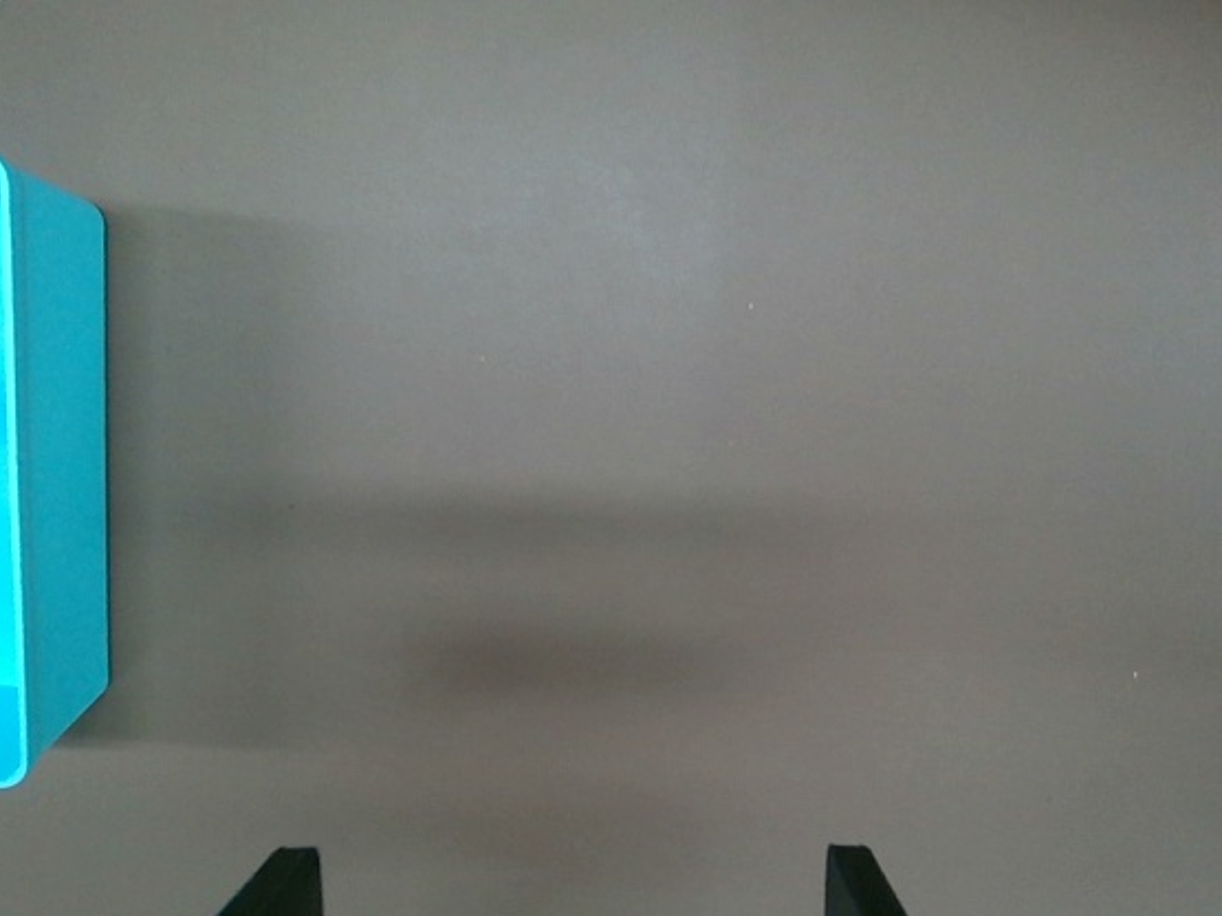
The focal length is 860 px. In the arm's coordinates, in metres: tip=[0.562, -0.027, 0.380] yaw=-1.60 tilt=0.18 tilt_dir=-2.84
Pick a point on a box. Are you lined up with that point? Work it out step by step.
Box: pixel (58, 463)
Going straight down, the gripper lands at: (576, 481)
Offset right in the image ≈ -0.278 m
Offset up in the image ≈ 0.030 m
Image right, in the arm's axes = (cos(yaw), sin(yaw)) = (cos(-1.60), sin(-1.60)) = (-0.029, -1.000)
Image up, in the arm's axes = (-sin(yaw), cos(yaw)) = (1.000, -0.029)
Move = offset right × image right + offset up × image up = -0.278 × (-0.029, -1.000) + 0.030 × (1.000, -0.029) = (0.038, 0.277) m
Target = tip + move = (0.562, -0.027) + (0.038, 0.277) = (0.600, 0.250) m
Length of the move = √(0.038² + 0.277²) = 0.280 m
Lined up (within 0.02 m)? 0.280 ≥ 0.02, so no
